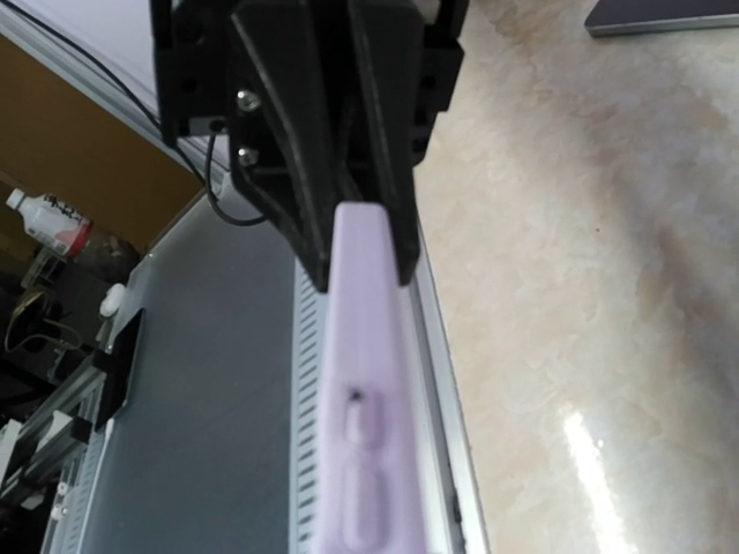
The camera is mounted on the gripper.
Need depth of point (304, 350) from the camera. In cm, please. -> 42.6 cm
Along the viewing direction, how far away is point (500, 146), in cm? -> 39.1 cm
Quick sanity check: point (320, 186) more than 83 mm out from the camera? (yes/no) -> yes
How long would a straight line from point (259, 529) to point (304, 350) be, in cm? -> 13.1 cm
